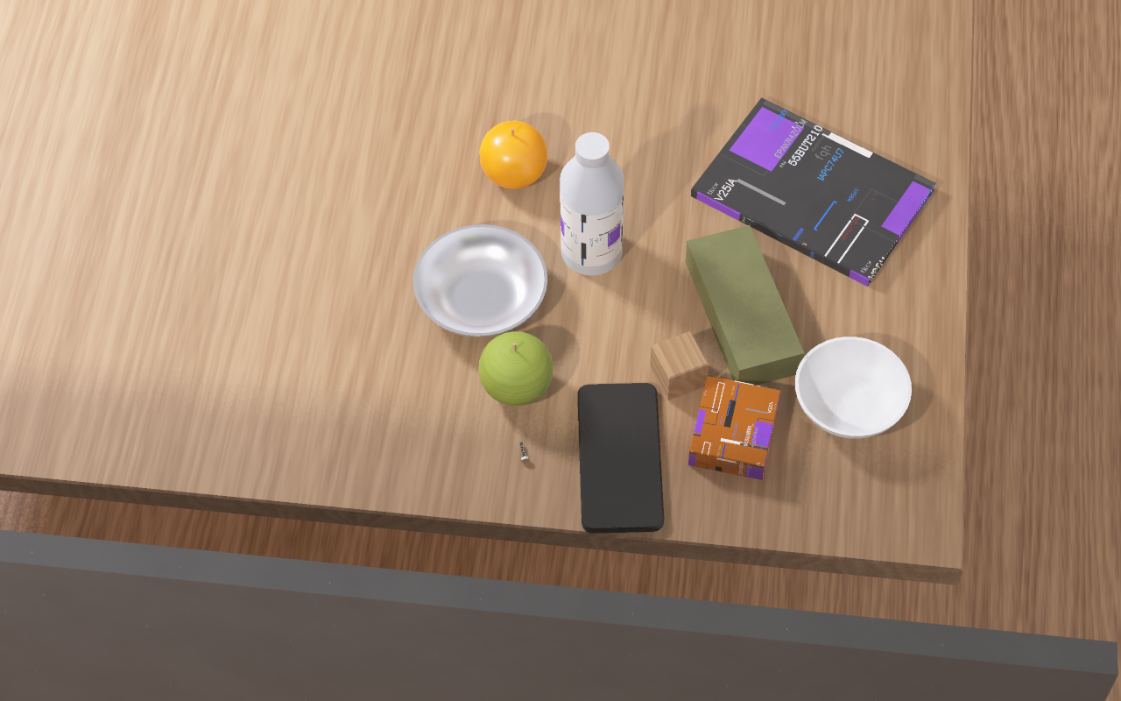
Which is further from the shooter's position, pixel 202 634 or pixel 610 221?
pixel 610 221

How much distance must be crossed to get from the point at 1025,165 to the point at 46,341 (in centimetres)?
140.5

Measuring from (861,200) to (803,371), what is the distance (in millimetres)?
209

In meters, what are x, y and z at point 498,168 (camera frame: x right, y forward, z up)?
(-0.058, 2.060, 0.171)

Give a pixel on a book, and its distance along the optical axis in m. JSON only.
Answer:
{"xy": [814, 191], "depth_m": 2.081}

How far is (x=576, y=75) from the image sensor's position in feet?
7.13

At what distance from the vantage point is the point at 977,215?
283.5 cm

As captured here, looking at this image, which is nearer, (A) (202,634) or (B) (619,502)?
(A) (202,634)

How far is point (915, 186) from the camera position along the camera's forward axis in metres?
2.08

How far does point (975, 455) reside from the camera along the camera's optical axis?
264.5cm

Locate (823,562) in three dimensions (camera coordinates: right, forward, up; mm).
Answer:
(228, 1897, -184)

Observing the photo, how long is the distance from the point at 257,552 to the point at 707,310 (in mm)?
801

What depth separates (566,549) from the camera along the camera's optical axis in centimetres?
258.2

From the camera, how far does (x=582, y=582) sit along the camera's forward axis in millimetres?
2560

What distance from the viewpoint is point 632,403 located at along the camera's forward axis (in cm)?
196.2

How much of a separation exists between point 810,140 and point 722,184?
0.10 m

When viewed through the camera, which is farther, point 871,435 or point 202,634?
point 871,435

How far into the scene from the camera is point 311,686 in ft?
4.48
